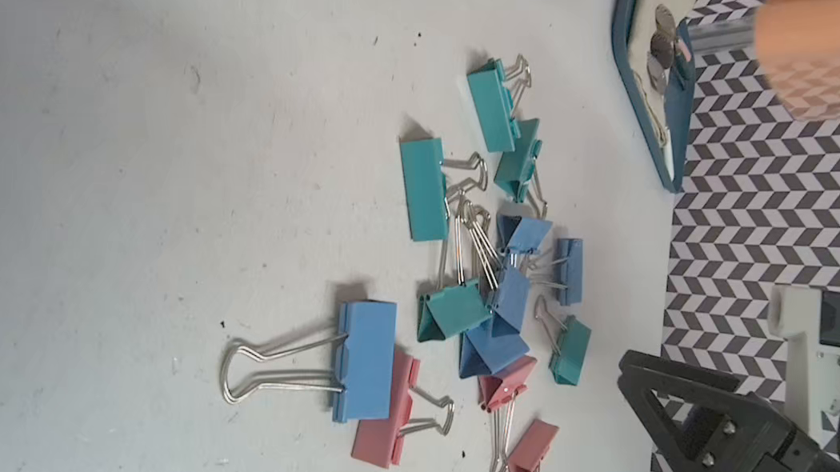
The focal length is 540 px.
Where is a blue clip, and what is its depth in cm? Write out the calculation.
Position in the image: (367, 318)
Edges: (334, 360), (392, 363)
Span in pixels = sqrt((392 - 334)**2 + (363 - 360)**2) = 58 px
Physical span ~ 2.8 cm
Depth = focal length * physical span / span in pixels = 540 * 2.8 / 58 = 26.1 cm
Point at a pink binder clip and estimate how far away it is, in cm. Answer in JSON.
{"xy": [383, 434], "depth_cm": 26.1}
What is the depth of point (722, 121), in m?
0.84
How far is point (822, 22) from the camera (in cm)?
9.3
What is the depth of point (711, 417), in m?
0.32
